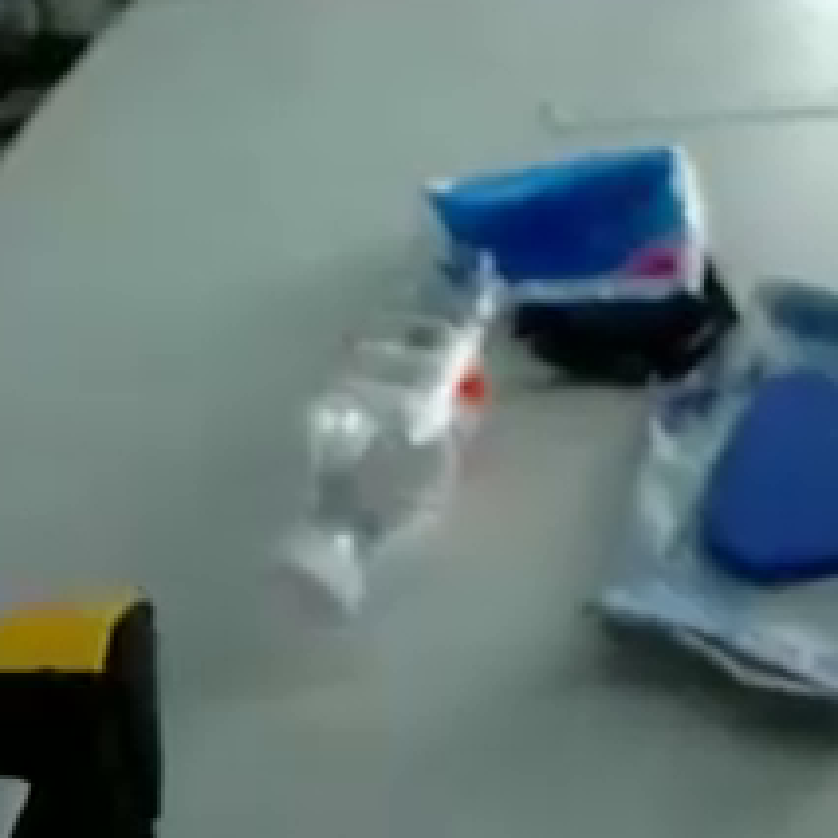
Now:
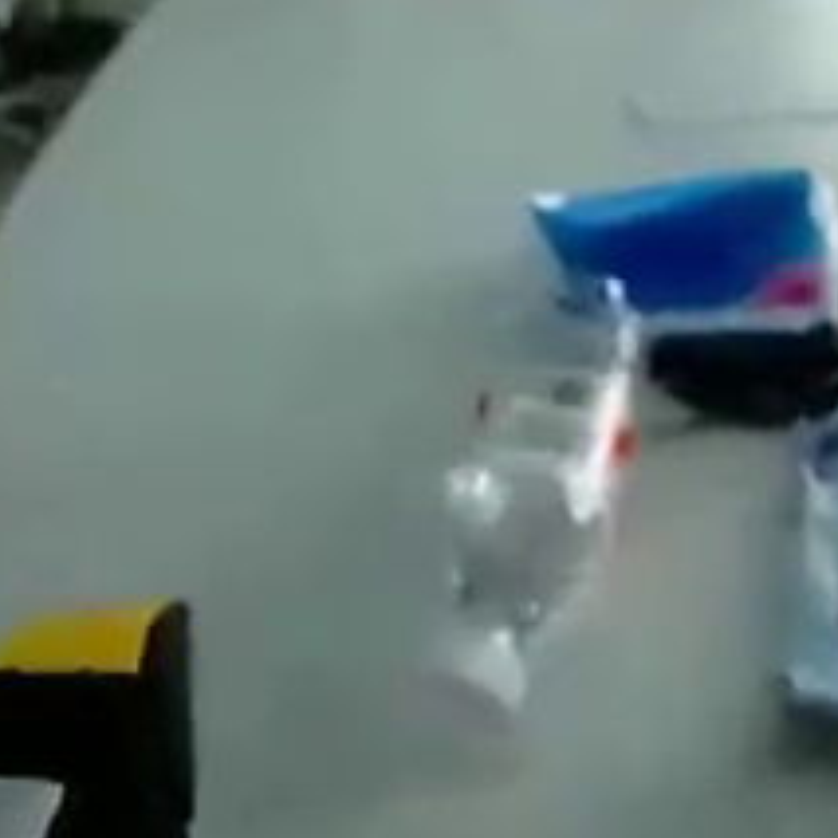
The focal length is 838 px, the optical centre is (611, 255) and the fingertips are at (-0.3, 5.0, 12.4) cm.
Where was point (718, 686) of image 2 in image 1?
[544, 603]
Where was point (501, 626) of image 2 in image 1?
[344, 532]
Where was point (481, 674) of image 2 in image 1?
[322, 571]
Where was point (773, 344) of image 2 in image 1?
[633, 311]
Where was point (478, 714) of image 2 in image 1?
[318, 608]
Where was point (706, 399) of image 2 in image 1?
[571, 360]
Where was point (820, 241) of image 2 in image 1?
[679, 217]
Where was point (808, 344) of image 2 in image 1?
[667, 311]
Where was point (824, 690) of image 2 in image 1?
[632, 607]
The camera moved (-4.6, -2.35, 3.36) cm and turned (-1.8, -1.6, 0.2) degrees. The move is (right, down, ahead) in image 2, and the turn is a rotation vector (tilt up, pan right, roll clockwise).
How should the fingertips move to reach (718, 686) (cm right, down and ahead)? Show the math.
Match in image 1: (544, 603)
Lens distortion: too large to triangulate
Estimated depth ~ 22.8 cm
Right of the camera ~ 3.2 cm
Down from the camera ~ 13.1 cm
From the fingertips = (right, down, depth) - fingertips = (3.2, 13.1, 22.8) - (-0.3, 5.0, 12.4) = (3.5, 8.1, 10.4) cm
If I closed now, would that point be between the fingertips? no
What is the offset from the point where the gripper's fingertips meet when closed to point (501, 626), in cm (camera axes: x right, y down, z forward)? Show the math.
Match in image 1: (344, 532)
Lens distortion: too large to triangulate
Estimated depth ~ 21.1 cm
Right of the camera ~ -3.0 cm
Down from the camera ~ 10.1 cm
From the fingertips = (right, down, depth) - fingertips = (-3.0, 10.1, 21.1) - (-0.3, 5.0, 12.4) = (-2.7, 5.1, 8.7) cm
If I closed now, would that point be between the fingertips? no
